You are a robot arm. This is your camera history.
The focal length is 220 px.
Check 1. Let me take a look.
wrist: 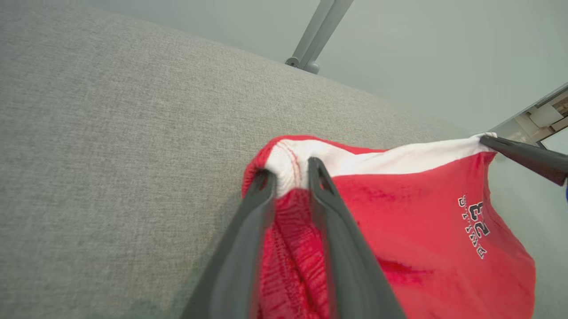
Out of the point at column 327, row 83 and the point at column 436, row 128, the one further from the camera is the point at column 436, row 128.
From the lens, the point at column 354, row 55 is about 621 mm away.
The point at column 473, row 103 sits 851 mm from the camera.
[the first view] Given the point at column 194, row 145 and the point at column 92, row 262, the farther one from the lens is the point at column 194, row 145.
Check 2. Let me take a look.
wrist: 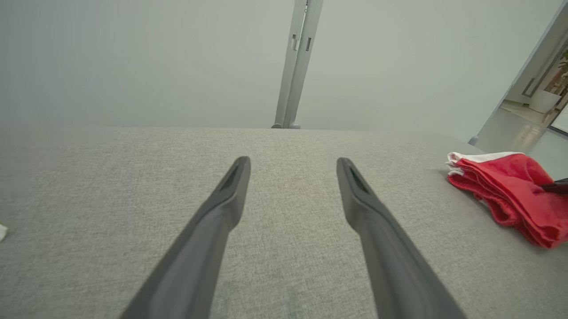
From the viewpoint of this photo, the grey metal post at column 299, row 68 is 646 mm away.
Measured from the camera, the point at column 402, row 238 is 67 mm away.
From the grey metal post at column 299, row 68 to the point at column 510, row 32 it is 847 mm.
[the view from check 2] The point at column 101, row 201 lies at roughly 185 mm from the camera.
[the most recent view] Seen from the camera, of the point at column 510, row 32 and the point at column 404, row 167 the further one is the point at column 510, row 32.
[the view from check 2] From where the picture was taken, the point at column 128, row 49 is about 491 mm away.
